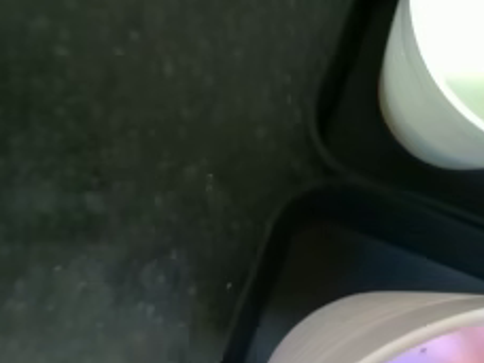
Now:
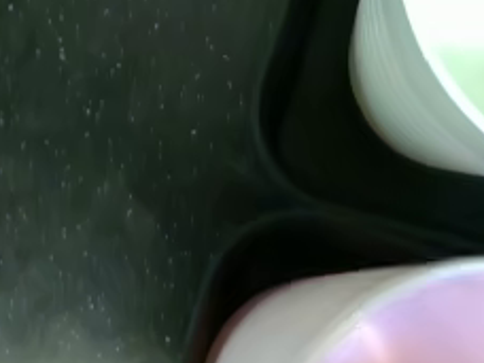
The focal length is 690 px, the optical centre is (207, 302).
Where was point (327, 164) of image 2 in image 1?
[360, 162]
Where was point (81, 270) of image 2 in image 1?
[169, 229]
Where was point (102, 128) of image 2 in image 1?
[193, 125]
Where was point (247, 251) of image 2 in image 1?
[296, 222]
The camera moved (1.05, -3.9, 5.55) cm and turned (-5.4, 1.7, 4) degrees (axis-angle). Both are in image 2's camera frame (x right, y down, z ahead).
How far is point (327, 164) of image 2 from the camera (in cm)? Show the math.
In image 1: (360, 162)
Lens distortion: small
Without the rotation = (360, 162) rotated by (5.4, -1.7, -4) degrees = (330, 84)
Parallax in y = 84 - 164 = -80 px
Pixels from centre = 84 - 302 = -218 px
Depth = (focal length * move down - pixels from centre * move ahead) / parallax = (690 * (-3.9) - (-218) * 5.55) / (-80) = (-2691 - (-1209.9)) / (-80) = -1481.1 / (-80) = 18.5 cm
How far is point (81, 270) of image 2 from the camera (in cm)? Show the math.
In image 1: (169, 229)
Lens distortion: small
Without the rotation = (169, 229) rotated by (5.4, -1.7, -4) degrees = (140, 166)
Parallax in y = 166 - 270 = -104 px
Pixels from centre = 166 - 302 = -136 px
Depth = (focal length * move down - pixels from centre * move ahead) / parallax = (690 * (-3.9) - (-136) * 5.55) / (-104) = (-2691 - (-754.8)) / (-104) = -1936.2 / (-104) = 18.6 cm
